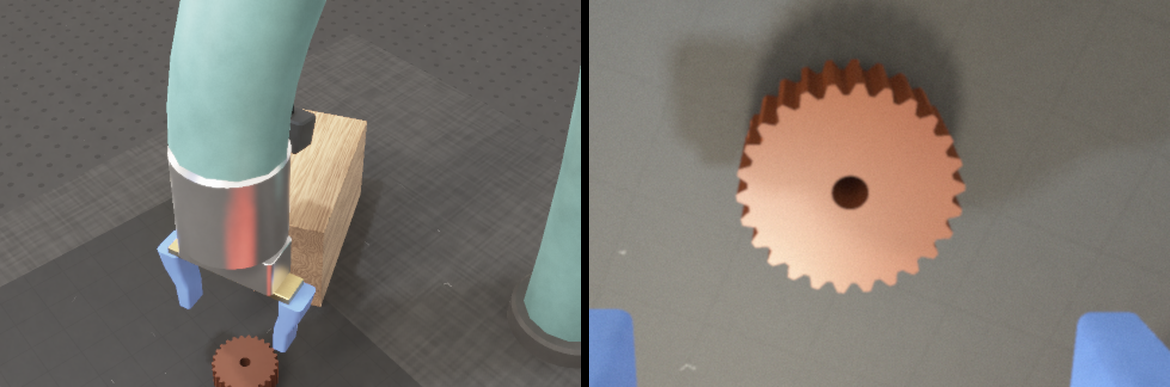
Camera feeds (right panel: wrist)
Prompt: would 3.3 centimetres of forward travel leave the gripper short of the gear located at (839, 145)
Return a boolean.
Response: True

